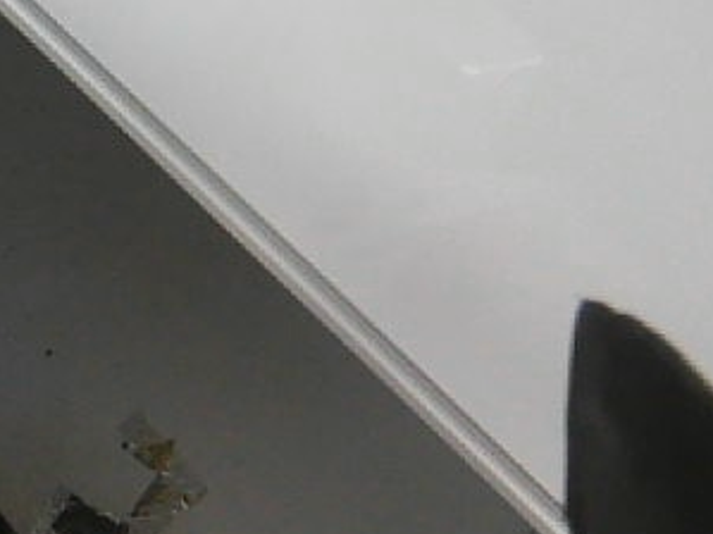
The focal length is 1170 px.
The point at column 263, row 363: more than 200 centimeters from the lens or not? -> no
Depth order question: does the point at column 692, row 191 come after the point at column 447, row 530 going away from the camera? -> no
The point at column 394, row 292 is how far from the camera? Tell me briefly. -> Somewhere near 44.2 centimeters.
